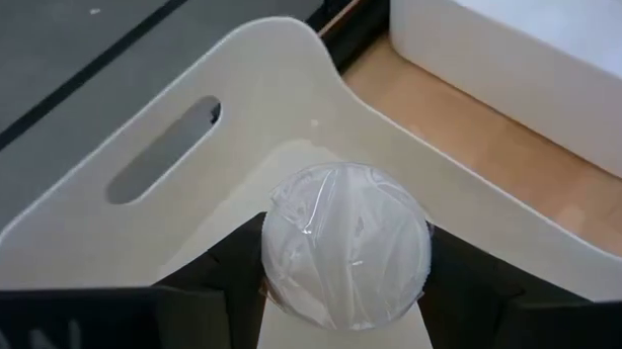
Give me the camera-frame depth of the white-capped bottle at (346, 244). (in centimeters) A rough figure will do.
Approx. 9 centimeters.
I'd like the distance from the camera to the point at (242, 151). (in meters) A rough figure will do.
Approx. 0.17 meters.
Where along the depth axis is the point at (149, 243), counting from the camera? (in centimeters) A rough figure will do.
Approx. 15 centimeters.
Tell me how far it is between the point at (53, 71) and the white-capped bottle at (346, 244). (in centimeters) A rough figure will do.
Approx. 152 centimeters.
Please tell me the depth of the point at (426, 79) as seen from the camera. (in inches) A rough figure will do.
Approx. 8 inches.
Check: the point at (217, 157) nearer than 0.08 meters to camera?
Nope.
